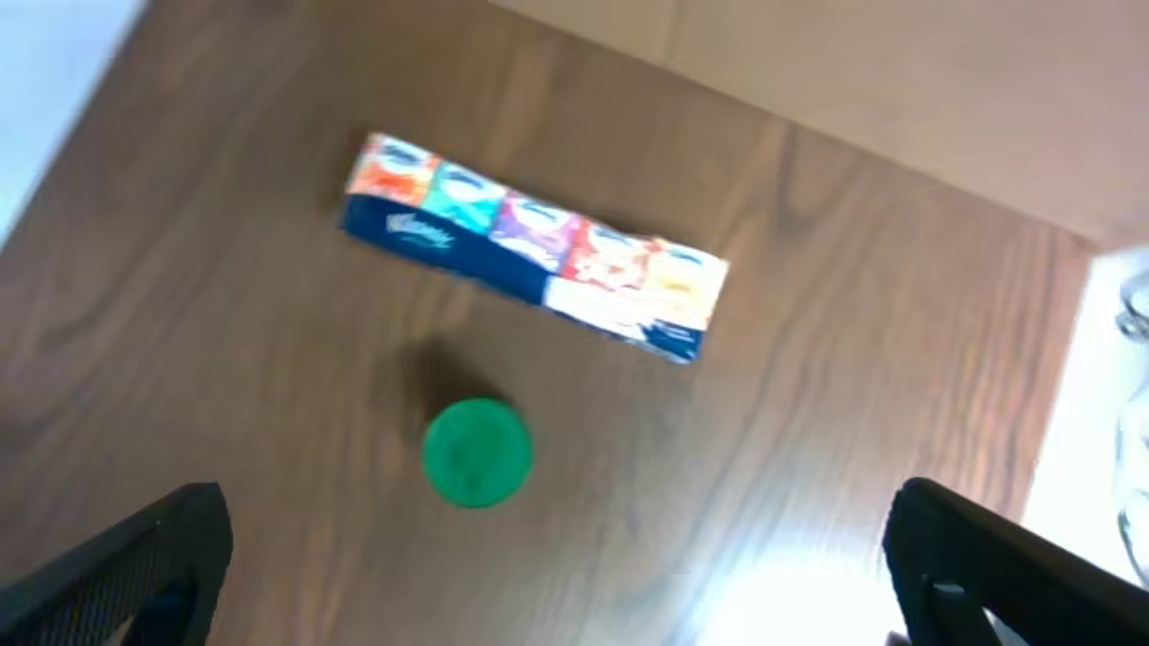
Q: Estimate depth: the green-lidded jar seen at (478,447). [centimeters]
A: 35.3 cm.
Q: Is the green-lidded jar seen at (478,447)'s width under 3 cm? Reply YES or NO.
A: NO.
